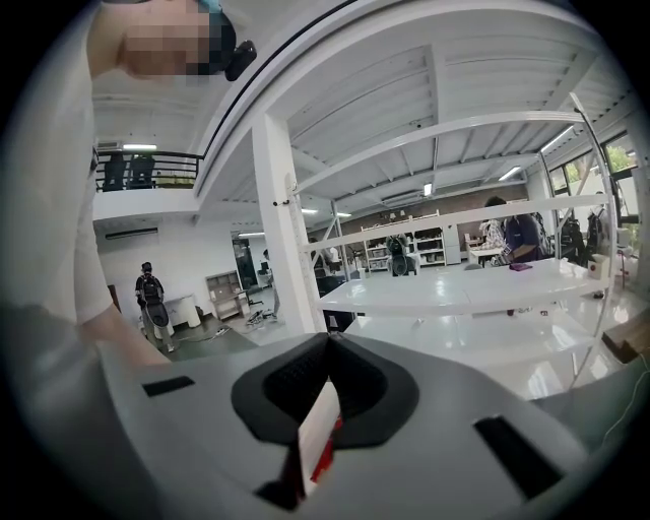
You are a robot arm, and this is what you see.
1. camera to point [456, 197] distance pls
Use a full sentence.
The z-distance from the camera to point [456, 197] is 3.84 meters.
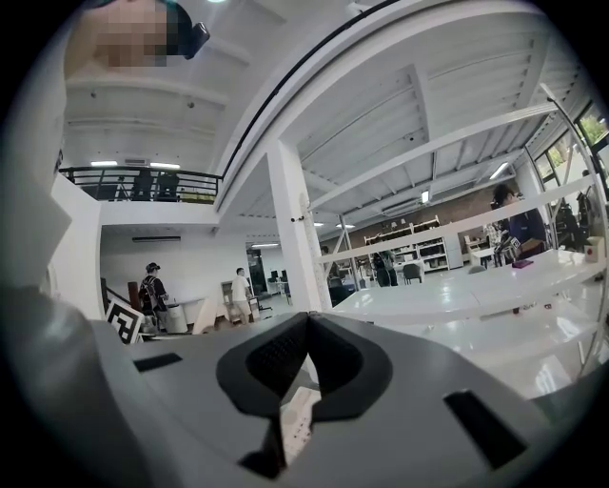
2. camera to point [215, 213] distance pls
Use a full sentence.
The z-distance from the camera to point [215, 213] is 2.94 meters.
